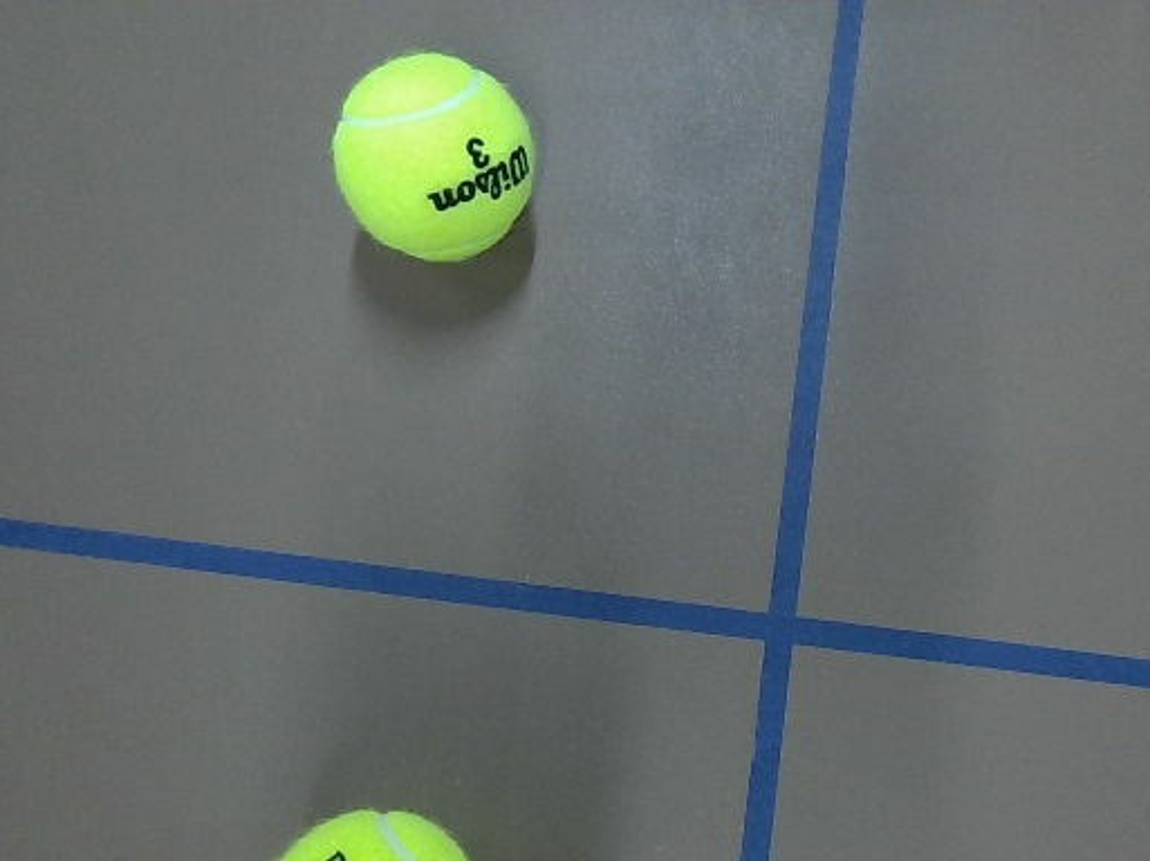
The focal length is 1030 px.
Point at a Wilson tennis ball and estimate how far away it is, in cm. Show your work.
Pixel: (433, 146)
Endpoints: (342, 112), (524, 203)
Apparent size = sqrt((524 - 342)^2 + (203 - 112)^2) = 203 px
Physical size ≈ 6.6 cm
Depth = focal length * physical size / apparent size = 1030 * 6.6 / 203 = 33.5 cm
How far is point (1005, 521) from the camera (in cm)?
38.4
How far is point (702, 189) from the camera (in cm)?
40.4
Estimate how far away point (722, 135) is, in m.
0.41
